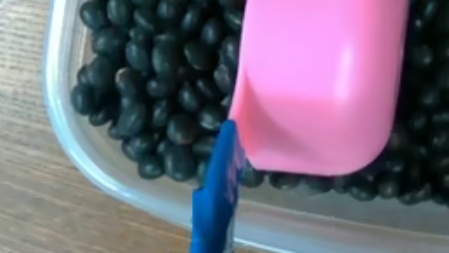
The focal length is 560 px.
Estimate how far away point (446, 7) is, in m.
0.184
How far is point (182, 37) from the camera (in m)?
0.157
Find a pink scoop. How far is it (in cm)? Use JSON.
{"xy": [321, 42], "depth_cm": 12.5}
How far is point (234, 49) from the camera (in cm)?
15.5
